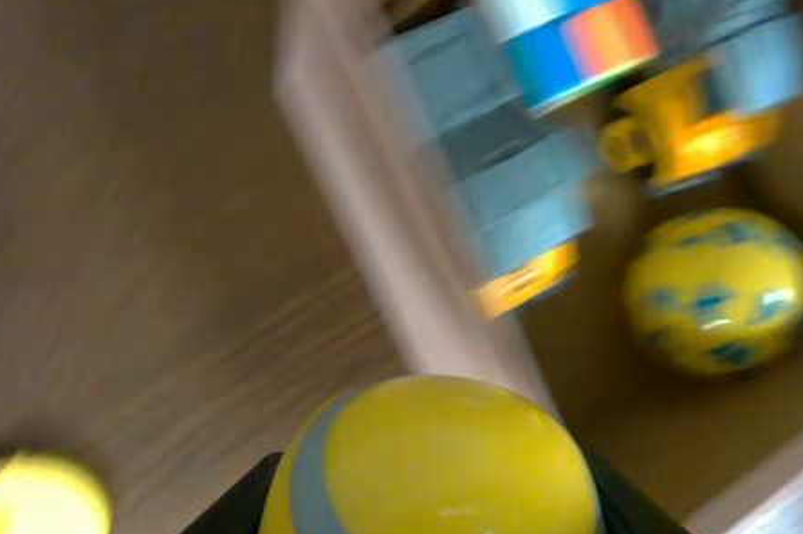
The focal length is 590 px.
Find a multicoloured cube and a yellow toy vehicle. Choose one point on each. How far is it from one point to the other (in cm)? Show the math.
Multicoloured cube: at (554, 0), depth ≈ 20.6 cm
Yellow toy vehicle: at (679, 136), depth ≈ 23.1 cm
Difference across the image ≈ 6.8 cm
Depth difference = 23.1 − 20.6 = 2.5 cm
Straight-line distance = √(difference across the image² + depth difference²) = √(6.8² + 2.5²) = 7.2 cm
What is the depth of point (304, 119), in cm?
22.8
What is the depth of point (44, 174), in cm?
20.4
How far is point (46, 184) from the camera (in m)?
0.20
